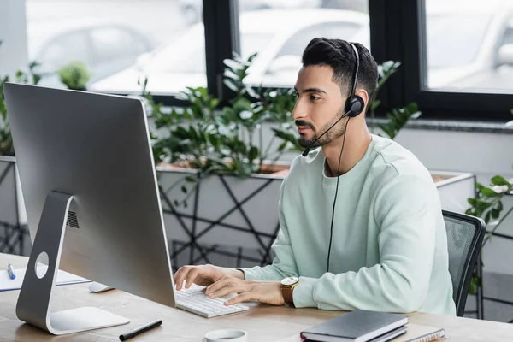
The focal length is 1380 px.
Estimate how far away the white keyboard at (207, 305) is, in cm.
290.1
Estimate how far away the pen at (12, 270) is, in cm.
341.9
